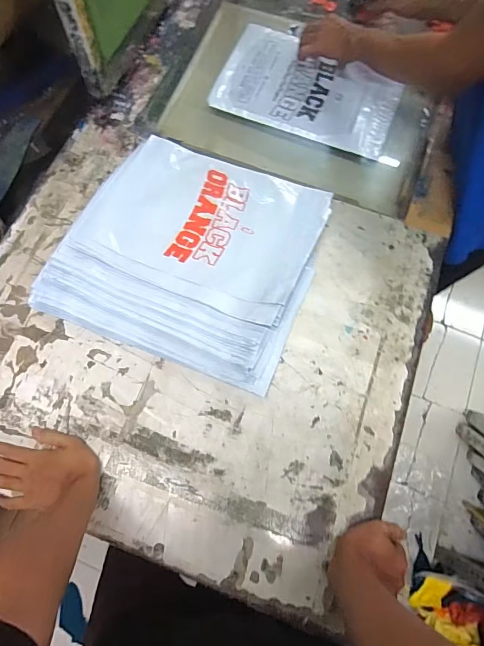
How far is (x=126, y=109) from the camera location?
0.79 meters

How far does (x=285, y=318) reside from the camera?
0.63m

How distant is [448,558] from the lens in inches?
48.78

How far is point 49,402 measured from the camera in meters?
0.59

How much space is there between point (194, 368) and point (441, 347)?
1.23 meters

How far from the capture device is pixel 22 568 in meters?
0.33

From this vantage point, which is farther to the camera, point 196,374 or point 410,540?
point 410,540

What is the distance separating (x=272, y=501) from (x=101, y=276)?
1.391 ft

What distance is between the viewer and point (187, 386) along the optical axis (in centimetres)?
61.2

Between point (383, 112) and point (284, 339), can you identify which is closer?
point (284, 339)

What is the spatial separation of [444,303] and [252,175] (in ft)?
3.91

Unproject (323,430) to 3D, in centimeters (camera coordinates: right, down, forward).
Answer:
(12.0, 15.8, 60.2)

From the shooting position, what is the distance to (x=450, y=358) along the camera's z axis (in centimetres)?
151.9

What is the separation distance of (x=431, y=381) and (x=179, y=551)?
4.163 ft

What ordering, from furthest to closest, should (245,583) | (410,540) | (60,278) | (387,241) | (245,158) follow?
(410,540)
(245,158)
(387,241)
(60,278)
(245,583)

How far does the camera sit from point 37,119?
978mm

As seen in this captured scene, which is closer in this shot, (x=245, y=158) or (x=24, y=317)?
(x=24, y=317)

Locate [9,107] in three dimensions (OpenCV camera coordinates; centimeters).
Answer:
(-54.1, -50.0, 92.6)

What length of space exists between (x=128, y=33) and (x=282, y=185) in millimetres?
428

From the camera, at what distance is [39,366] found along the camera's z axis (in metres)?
0.61

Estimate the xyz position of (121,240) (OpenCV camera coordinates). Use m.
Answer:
(-0.199, -0.136, 0.663)

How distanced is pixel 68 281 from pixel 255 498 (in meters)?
0.43

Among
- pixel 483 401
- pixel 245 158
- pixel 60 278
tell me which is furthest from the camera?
pixel 483 401
